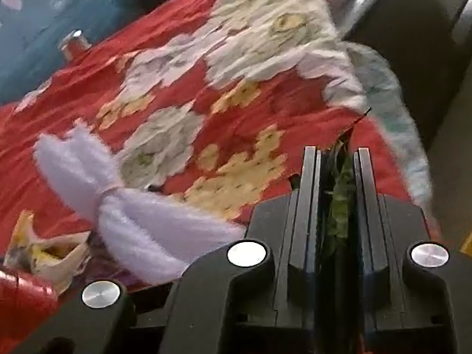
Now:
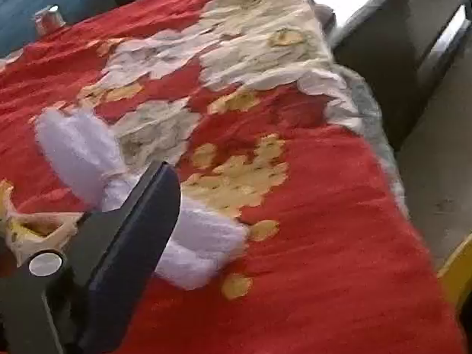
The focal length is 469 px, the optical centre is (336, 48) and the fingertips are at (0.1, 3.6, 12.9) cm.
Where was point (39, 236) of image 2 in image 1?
[56, 259]
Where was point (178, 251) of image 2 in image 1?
[167, 261]
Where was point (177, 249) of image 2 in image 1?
[166, 259]
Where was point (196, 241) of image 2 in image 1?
[189, 248]
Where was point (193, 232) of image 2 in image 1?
[187, 239]
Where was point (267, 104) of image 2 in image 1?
[267, 95]
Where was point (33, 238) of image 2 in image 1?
[50, 262]
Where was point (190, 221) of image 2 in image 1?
[182, 227]
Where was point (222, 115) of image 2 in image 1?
[224, 113]
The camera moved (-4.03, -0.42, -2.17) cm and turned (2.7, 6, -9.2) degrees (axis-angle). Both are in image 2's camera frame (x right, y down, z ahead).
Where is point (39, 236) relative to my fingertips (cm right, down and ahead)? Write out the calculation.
Match in image 1: (56, 259)
Lens distortion: too large to triangulate
Depth by eye ~ 26.1 cm
Right of the camera ~ -20.9 cm
Down from the camera ~ 13.2 cm
Offset = (right, down, depth) - fingertips = (-20.9, 13.2, 26.1) - (0.1, 3.6, 12.9) = (-21.0, 9.6, 13.2) cm
Between the fingers? no
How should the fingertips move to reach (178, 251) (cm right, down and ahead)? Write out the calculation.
Match in image 1: (167, 261)
Lens distortion: too large to triangulate
Depth by eye ~ 20.5 cm
Right of the camera ~ -7.7 cm
Down from the camera ~ 10.0 cm
Offset = (right, down, depth) - fingertips = (-7.7, 10.0, 20.5) - (0.1, 3.6, 12.9) = (-7.8, 6.4, 7.6) cm
Between the fingers? no
